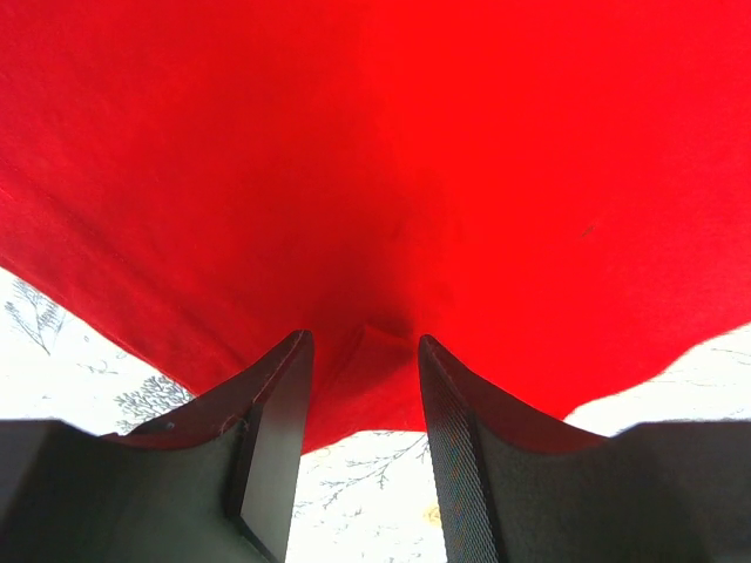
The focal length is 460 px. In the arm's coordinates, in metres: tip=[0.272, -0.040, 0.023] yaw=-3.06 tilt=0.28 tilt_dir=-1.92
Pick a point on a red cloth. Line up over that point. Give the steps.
Red cloth: pixel (512, 178)
Spot straight below the gripper: (359, 322)
Gap right in the image: about 0.044 m
Gap up in the image: about 0.051 m
Image right, in the arm's axes = (cos(yaw), sin(yaw)) = (cos(-3.06), sin(-3.06)) = (-0.997, -0.082)
Image up, in the arm's axes = (-sin(yaw), cos(yaw)) = (0.082, -0.997)
Move = gap right * image right + gap up * image up = 0.044 * (-0.997, -0.082) + 0.051 * (0.082, -0.997) = (-0.040, -0.054) m
Target = tip + move = (0.272, -0.040) + (-0.040, -0.054) = (0.232, -0.094) m
Distance to move = sqrt((-0.040)^2 + (-0.054)^2) = 0.067 m
Lined up already (within 0.02 m)? 0.067 >= 0.02, so no
